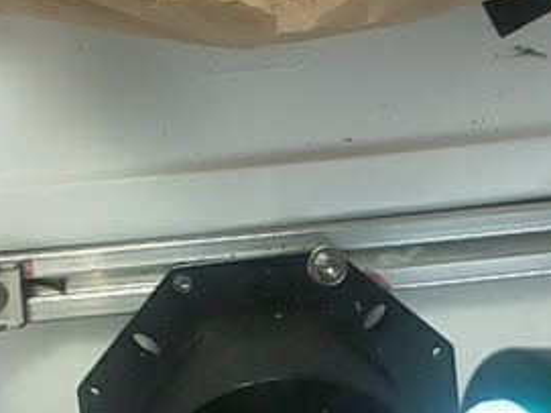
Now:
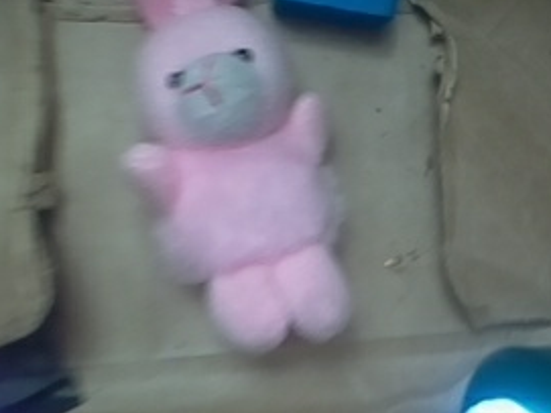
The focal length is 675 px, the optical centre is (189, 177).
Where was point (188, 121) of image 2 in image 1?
out of view
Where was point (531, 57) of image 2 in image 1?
out of view
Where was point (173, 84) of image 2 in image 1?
out of view
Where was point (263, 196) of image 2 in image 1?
out of view
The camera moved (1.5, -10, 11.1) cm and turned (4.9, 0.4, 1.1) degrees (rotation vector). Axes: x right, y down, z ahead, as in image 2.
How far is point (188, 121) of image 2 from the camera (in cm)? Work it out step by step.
In image 1: out of view, so can't triangulate
Depth by eye ≈ 14.3 cm
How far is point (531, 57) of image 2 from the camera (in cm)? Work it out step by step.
In image 1: out of view, so can't triangulate
Depth by eye ≈ 17.1 cm
